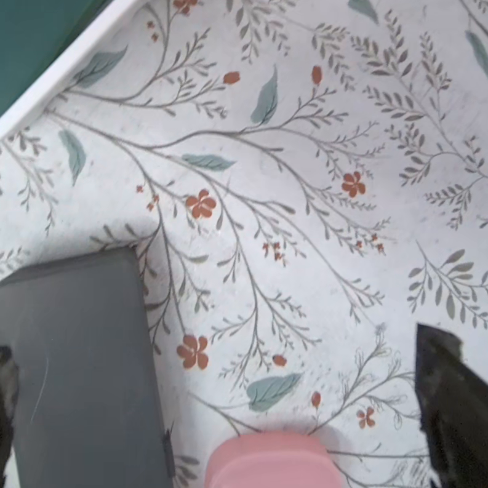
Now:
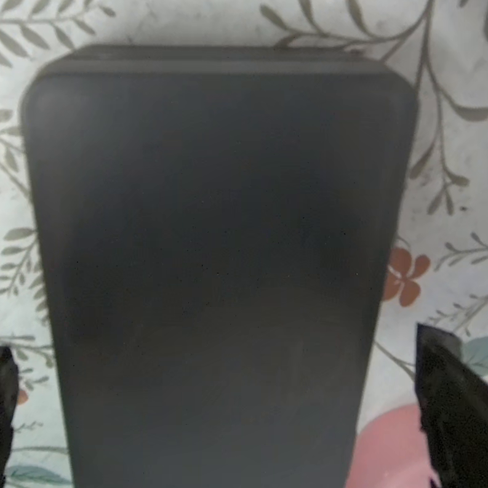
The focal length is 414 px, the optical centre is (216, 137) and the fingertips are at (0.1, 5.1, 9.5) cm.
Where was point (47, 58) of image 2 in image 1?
[2, 277]
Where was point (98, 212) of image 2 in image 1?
[21, 335]
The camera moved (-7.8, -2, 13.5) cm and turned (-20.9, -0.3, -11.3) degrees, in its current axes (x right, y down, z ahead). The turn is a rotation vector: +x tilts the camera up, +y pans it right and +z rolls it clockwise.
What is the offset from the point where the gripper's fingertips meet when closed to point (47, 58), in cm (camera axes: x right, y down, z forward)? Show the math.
In image 1: (2, 277)
Lens distortion: small
Corrected for the turn = (2, 277) rotated by (20.9, 0.3, 11.3) degrees = (4, 80)
Parallax in x = 4 - 47 = -43 px
Pixels from centre = 4 - 216 = -212 px
Depth = (focal length * move right - pixels from centre * move ahead) / parallax = (414 * (-7.8) - (-212) * 13.5) / (-43) = (-3229.2 - (-2862)) / (-43) = -367.2 / (-43) = 8.5 cm
Right of the camera = (x - centre x) * depth / focal length = (47 - 216) * 8.5 / 414 = -3.5 cm
Down from the camera = (y - centre y) * depth / focal length = (58 - 137) * 8.5 / 414 = -1.6 cm
Offset = (right, down, depth) - fingertips = (-3.5, -1.6, 8.5) - (0.1, 5.1, 9.5) = (-3.6, -6.7, -1.0) cm
Would the fingertips close on that exact spot? no
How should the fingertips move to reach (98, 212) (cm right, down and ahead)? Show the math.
In image 1: (21, 335)
Lens distortion: small, but non-square pixels can throw off triangulation
Estimated depth ~ 7.5 cm
Right of the camera = (x - centre x) * depth / focal length = (98 - 216) * 7.5 / 414 = -2.1 cm
Down from the camera = (y - centre y) * depth / focal length = (212 - 137) * 7.5 / 414 = 1.4 cm
Offset = (right, down, depth) - fingertips = (-2.1, 1.4, 7.5) - (0.1, 5.1, 9.5) = (-2.2, -3.7, -2.0) cm
Would the fingertips close on that exact spot? no
